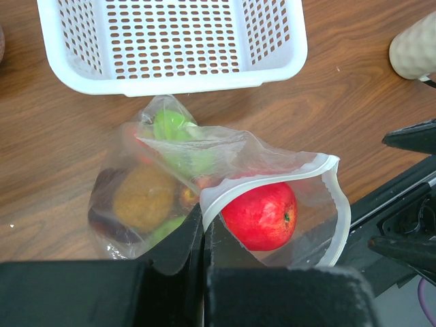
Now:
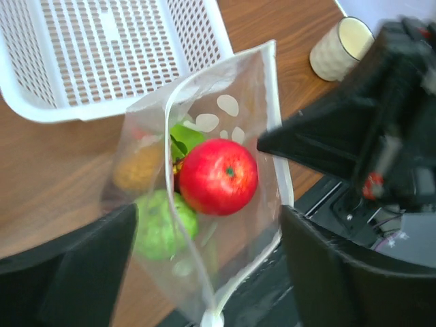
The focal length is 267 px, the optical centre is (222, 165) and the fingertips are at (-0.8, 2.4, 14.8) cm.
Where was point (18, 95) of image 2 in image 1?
[64, 59]
